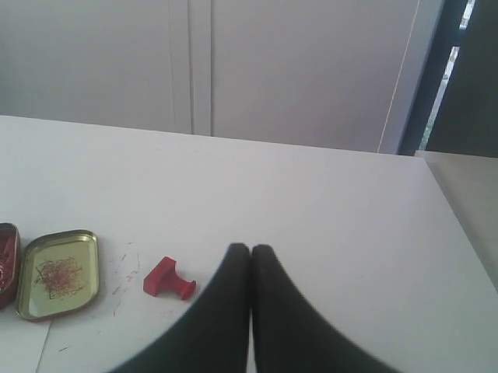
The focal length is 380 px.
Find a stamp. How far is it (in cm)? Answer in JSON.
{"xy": [167, 280], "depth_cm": 44.7}
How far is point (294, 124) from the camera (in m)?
1.071
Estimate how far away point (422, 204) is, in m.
0.627
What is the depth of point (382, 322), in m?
0.431
